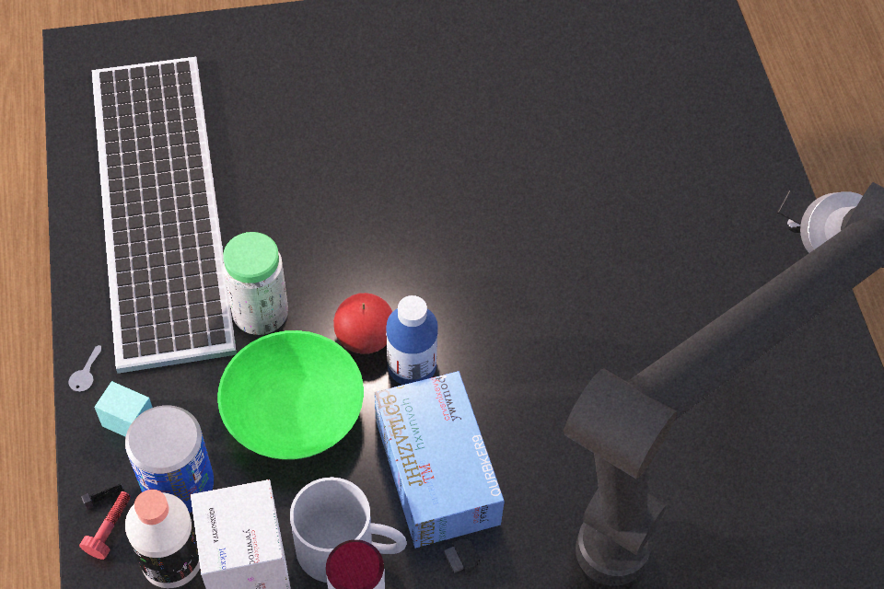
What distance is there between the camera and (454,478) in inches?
54.26

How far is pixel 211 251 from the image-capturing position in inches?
61.85

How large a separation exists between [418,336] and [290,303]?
7.78 inches

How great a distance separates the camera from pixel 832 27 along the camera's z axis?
9.097 feet

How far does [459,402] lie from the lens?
4.672 ft

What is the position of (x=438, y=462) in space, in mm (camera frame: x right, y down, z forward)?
(-3, 169, 1387)

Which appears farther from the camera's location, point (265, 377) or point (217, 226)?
point (217, 226)

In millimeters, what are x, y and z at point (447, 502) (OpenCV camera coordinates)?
(6, 206, 1364)

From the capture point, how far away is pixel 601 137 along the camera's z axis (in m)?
1.695

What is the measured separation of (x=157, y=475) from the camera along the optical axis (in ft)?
4.359

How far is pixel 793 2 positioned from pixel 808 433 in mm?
1553

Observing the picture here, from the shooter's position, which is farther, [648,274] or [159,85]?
[159,85]

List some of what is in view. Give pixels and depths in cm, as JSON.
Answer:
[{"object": "jar", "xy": [255, 282], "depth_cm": 144.6}, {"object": "keyboard", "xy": [160, 217], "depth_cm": 159.8}]

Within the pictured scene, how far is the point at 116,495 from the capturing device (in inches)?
56.14

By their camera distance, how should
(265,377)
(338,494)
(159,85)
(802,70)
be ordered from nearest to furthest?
(338,494)
(265,377)
(159,85)
(802,70)

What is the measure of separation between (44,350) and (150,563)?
3.601ft

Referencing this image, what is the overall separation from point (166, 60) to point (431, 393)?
61.2 centimetres

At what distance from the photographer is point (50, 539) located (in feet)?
7.056
